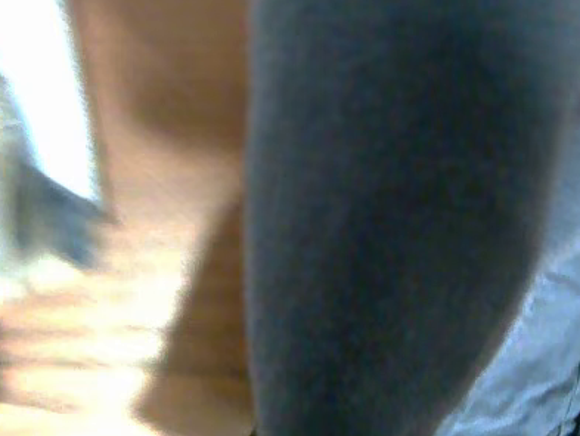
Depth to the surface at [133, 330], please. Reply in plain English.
Close to 18.7 centimeters.
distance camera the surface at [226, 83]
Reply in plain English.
The camera is 16.8 centimeters from the surface at [226, 83].
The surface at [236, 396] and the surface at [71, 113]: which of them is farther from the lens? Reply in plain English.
The surface at [236, 396] is the farther one.
